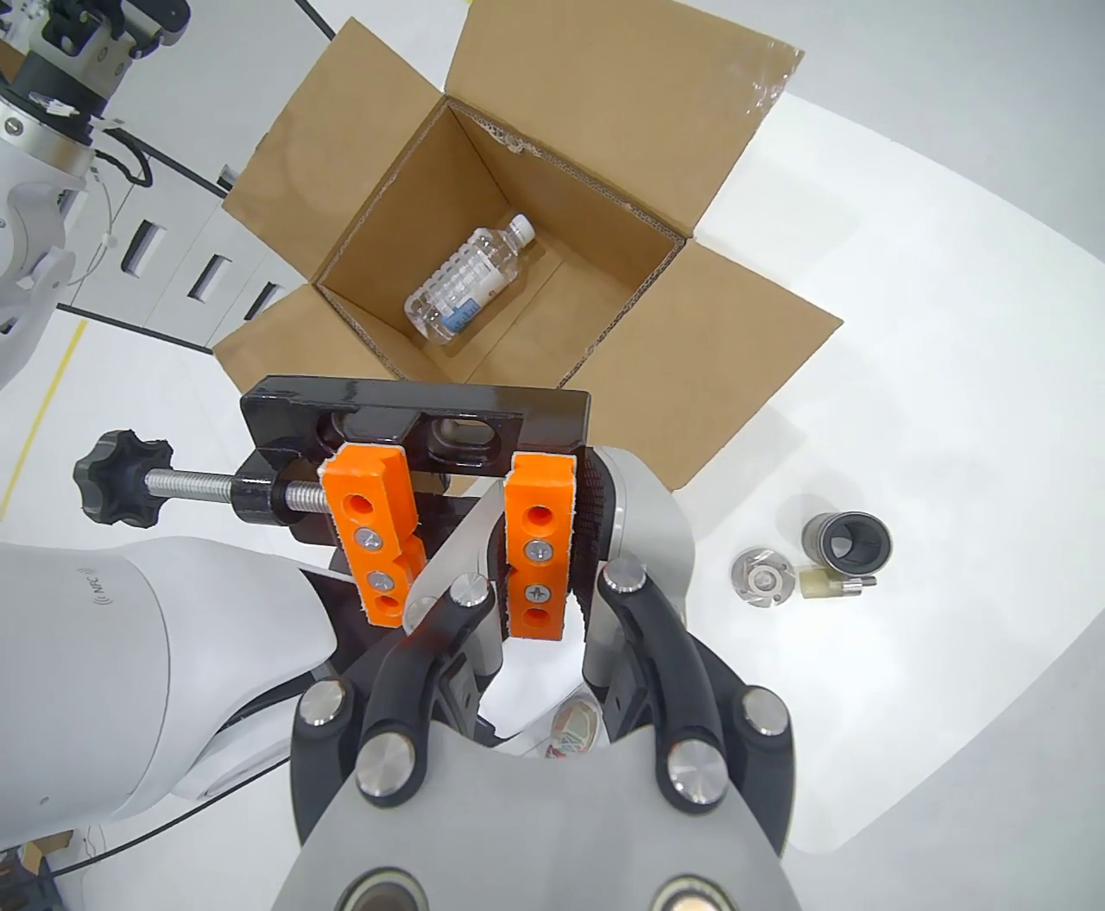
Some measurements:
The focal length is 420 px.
Would the bottle make it through a 10 cm-wide passage? True or false? True
Which has the larger depth value, the bottle or the tabletop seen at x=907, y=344? The bottle
How long is the bottle, as best you can tell, in cm? 19.3 cm
What is the distance between the bottle seen at x=471, y=275 and the open box seen at x=710, y=344, measured point to point, in cm? 33.2 cm
